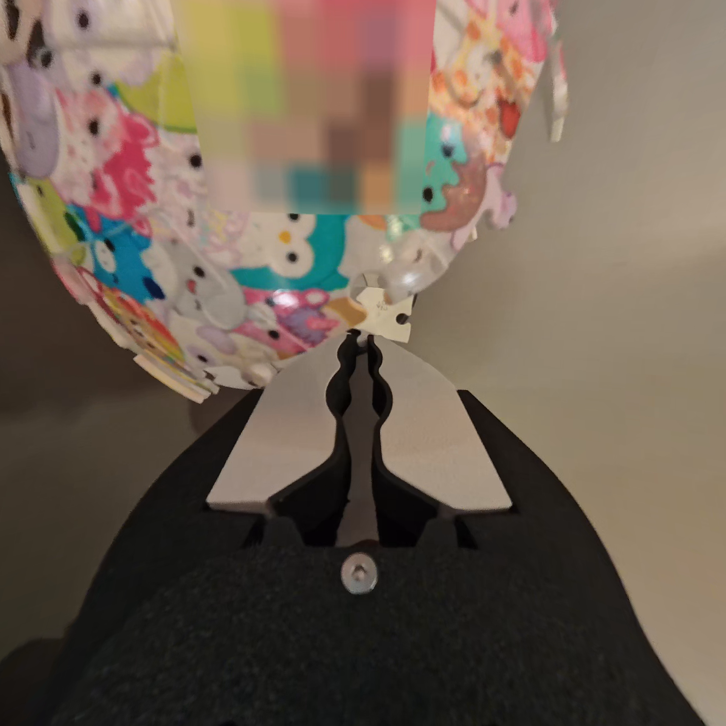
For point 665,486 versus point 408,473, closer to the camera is point 408,473.
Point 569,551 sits 5.6 cm from the camera.
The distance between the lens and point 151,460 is 16.2 cm.
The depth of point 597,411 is 16.7 cm.
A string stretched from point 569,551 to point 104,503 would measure 20.7 cm.
